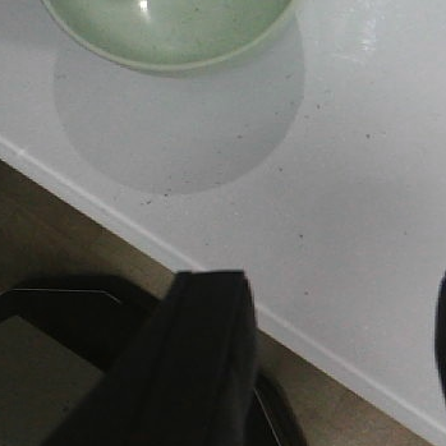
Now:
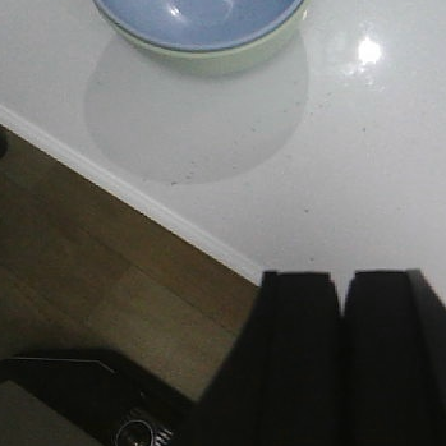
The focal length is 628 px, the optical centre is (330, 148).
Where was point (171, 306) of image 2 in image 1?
hidden
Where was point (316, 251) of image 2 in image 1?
[311, 282]
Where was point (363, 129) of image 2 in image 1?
[367, 135]
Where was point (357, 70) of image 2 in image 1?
[362, 63]
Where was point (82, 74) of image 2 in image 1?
[42, 66]
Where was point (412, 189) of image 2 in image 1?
[421, 209]
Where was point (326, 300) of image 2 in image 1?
on the gripper
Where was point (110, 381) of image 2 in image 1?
[117, 311]
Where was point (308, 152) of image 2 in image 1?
[304, 163]
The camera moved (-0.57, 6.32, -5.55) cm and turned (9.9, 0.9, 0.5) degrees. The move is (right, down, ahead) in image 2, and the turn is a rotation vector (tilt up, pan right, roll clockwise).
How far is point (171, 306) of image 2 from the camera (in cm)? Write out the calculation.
Same point in image 1: hidden, so can't triangulate
Depth by eye ≈ 114.2 cm
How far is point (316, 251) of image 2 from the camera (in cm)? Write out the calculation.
Same point in image 1: (311, 282)
Lens distortion: small
Without the rotation = (311, 282) rotated by (-9.9, -0.9, -0.5) degrees = (302, 401)
Parallax in y = 401 − 251 = 150 px
Pixels from centre = 401 − 148 = 253 px
Depth = (focal length × move down − pixels from centre × move ahead) ÷ parallax = (628 × 6.32 − 253 × (-5.55)) ÷ 150 = (3968.96 − (-1404.15)) ÷ 150 = 5373.11 ÷ 150 = 35.8 cm
